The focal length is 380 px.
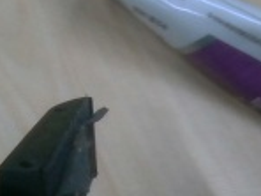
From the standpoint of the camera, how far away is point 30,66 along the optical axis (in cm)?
17.2

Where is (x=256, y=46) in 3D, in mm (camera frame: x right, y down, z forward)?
(50, -20, 146)

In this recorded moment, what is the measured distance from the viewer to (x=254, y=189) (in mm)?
151

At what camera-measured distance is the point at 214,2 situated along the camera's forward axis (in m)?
0.15

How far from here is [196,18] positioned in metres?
0.15

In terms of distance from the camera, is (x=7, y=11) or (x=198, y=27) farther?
(x=7, y=11)

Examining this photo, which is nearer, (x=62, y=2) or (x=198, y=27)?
(x=198, y=27)

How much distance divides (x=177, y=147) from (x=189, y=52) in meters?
0.04

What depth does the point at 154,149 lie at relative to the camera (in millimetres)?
158

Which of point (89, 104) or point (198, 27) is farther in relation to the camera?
point (198, 27)

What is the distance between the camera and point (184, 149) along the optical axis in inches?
6.22

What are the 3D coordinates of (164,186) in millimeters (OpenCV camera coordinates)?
(14, 35, 152)

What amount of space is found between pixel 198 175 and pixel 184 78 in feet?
0.14

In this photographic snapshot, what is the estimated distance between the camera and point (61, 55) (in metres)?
0.17

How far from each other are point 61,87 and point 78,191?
0.283 ft

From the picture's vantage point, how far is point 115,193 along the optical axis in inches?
5.93

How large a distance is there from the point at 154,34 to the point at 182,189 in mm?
73

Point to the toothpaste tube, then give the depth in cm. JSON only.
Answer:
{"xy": [258, 52], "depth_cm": 14.6}
